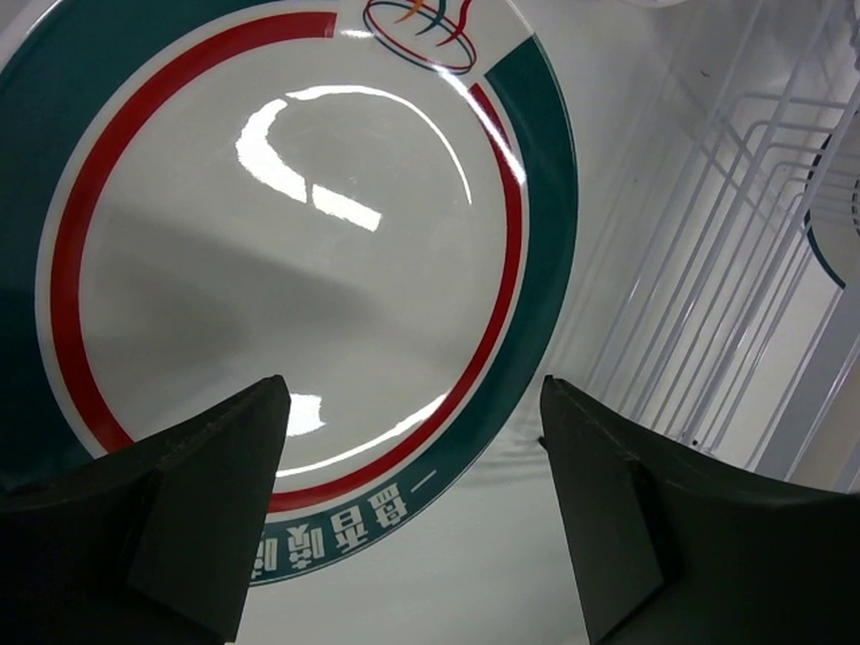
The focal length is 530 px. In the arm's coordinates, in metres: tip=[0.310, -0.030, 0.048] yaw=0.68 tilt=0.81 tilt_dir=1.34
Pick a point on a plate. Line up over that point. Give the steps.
Plate: pixel (317, 194)
Going straight down, the gripper lands at: (332, 339)
Error right in the picture: about -0.002 m
Error up in the picture: about 0.049 m
Picture right, in the arm's axes = (cos(yaw), sin(yaw)) = (cos(0.68), sin(0.68)) = (0.778, 0.629)
Picture up, in the arm's axes = (-sin(yaw), cos(yaw)) = (-0.629, 0.778)
Move = error right * picture right + error up * picture up = -0.002 * (0.778, 0.629) + 0.049 * (-0.629, 0.778) = (-0.032, 0.037) m
Goal = tip + move = (0.310, -0.030) + (-0.032, 0.037) = (0.278, 0.007) m
Distance to move = sqrt((-0.032)^2 + 0.037^2) = 0.049 m
Already lined up (within 0.02 m)? 0.049 >= 0.02, so no
